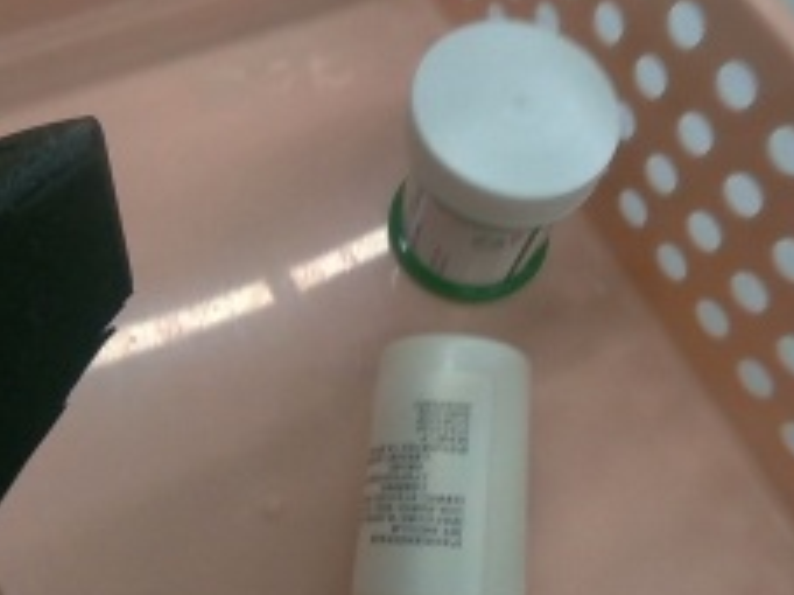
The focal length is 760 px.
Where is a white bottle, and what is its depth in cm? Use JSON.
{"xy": [445, 484], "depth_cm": 13.1}
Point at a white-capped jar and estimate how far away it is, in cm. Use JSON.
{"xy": [501, 148], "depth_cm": 13.7}
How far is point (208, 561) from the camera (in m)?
0.146
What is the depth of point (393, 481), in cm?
13.4
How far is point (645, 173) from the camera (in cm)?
16.7
